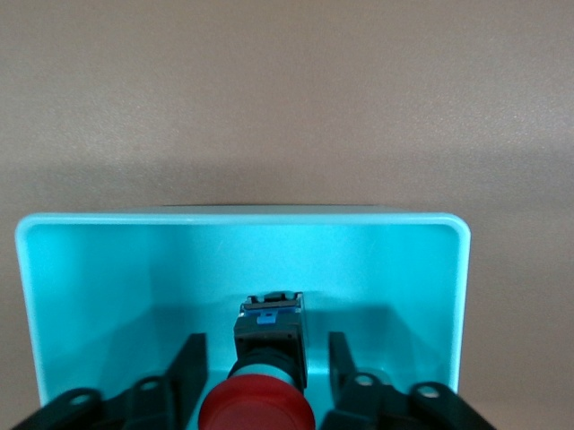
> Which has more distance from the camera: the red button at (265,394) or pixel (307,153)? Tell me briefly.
Comparing the red button at (265,394) and pixel (307,153), the more distant object is pixel (307,153).
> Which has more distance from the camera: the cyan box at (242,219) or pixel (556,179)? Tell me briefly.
Comparing the cyan box at (242,219) and pixel (556,179), the more distant object is pixel (556,179).
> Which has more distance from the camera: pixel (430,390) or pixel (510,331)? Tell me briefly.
Comparing pixel (430,390) and pixel (510,331), the more distant object is pixel (510,331).
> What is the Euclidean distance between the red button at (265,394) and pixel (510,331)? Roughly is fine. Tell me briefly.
The vector from the red button at (265,394) to pixel (510,331) has a length of 14 cm.
